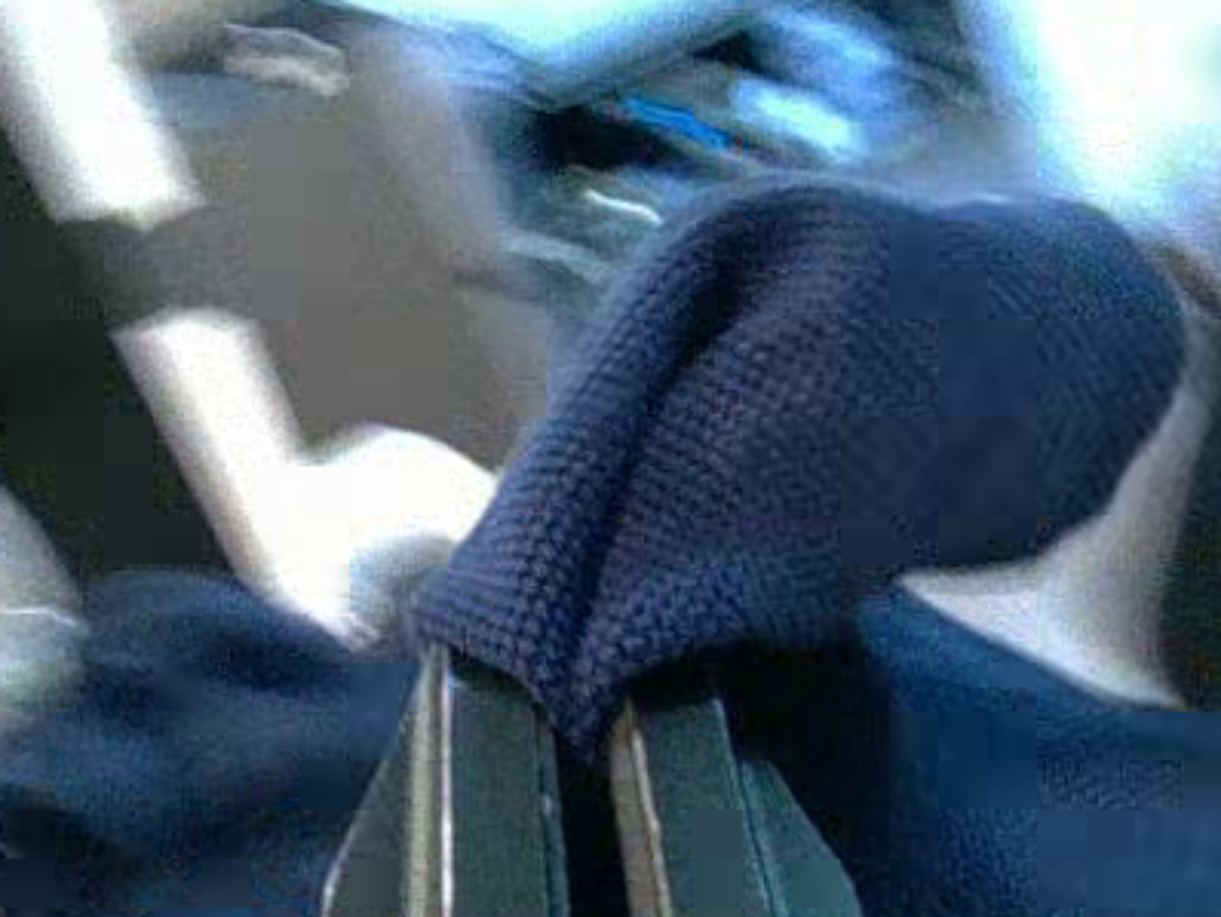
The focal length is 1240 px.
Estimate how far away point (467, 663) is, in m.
0.085
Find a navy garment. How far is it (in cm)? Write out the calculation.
Pixel: (848, 387)
Edge pixels: (690, 221), (855, 601)
Apparent size = sqrt((855 - 690)^2 + (601 - 221)^2) = 414 px
True size: about 3.1 cm
Depth = focal length * true size / apparent size = 1240 * 3.1 / 414 = 9.3 cm
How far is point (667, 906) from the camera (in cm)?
6.9
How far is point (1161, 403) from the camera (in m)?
0.113
